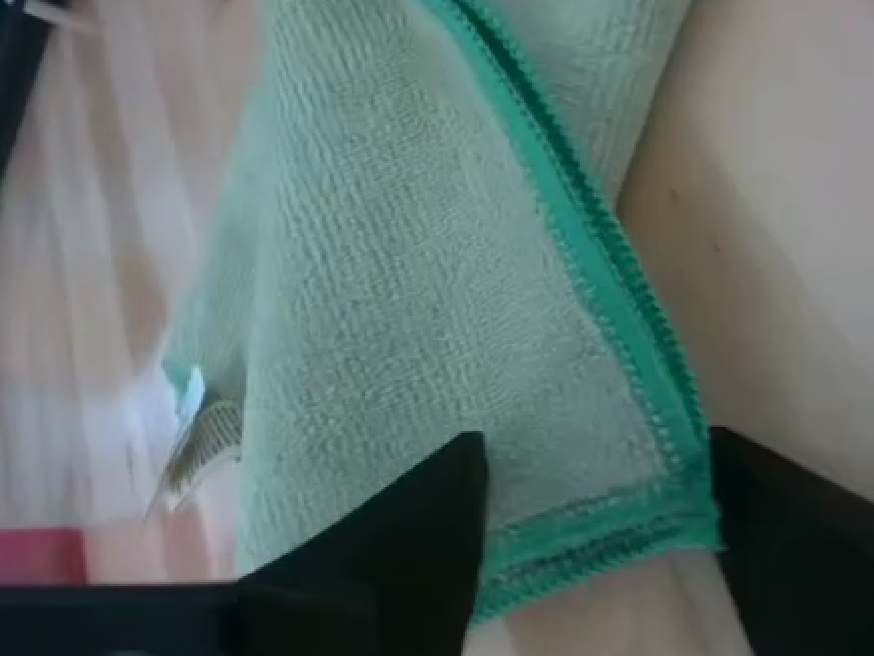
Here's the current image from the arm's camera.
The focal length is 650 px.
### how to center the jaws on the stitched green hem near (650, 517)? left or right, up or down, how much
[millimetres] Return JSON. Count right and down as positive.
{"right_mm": 9, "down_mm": 5}

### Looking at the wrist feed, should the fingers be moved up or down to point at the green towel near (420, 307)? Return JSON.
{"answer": "up"}

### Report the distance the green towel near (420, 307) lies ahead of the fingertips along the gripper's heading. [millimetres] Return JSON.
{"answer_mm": 30}

